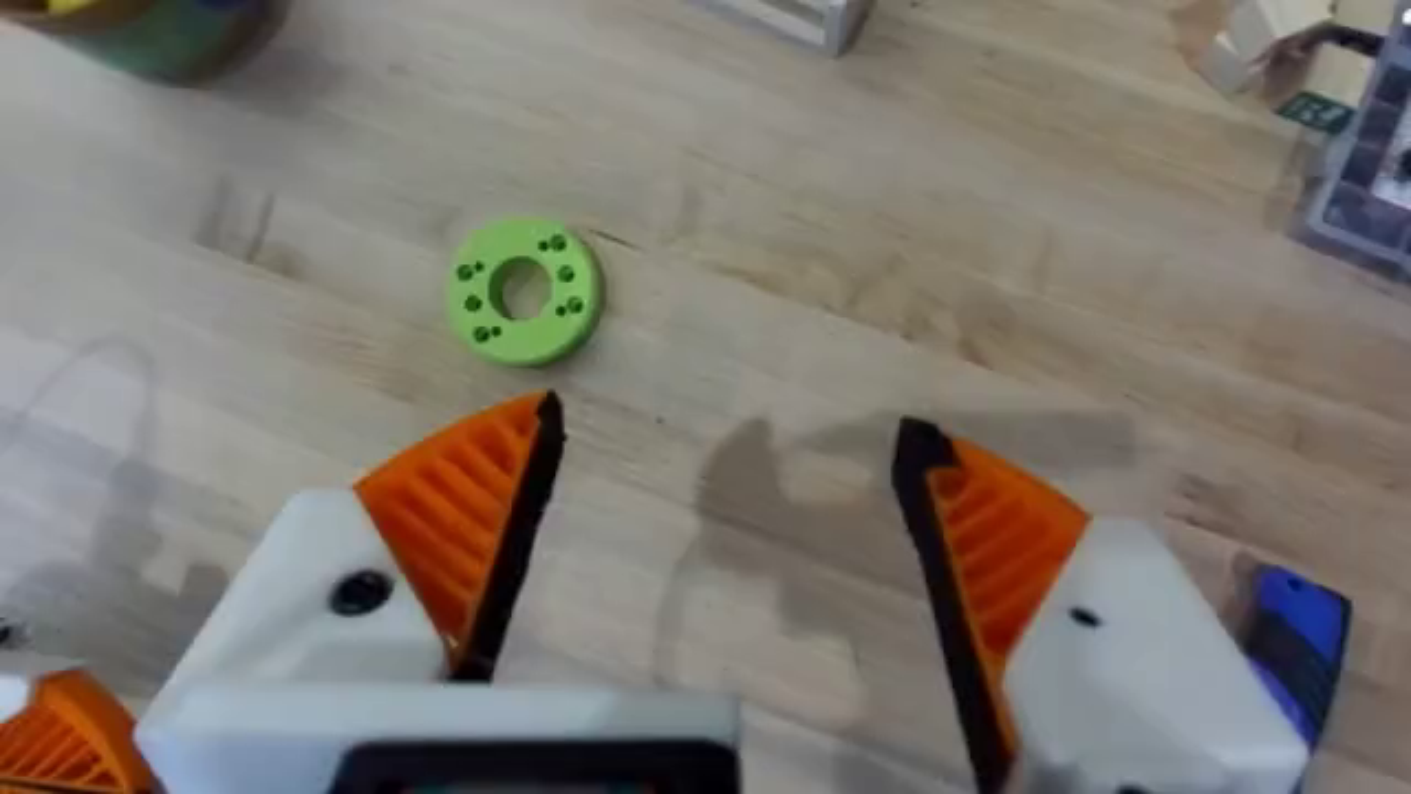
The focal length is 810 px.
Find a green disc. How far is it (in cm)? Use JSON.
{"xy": [521, 342], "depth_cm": 46.4}
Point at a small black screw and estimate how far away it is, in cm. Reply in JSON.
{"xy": [360, 594], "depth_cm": 14.7}
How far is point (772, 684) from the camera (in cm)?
45.6
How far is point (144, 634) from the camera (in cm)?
48.8
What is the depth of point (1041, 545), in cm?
17.1
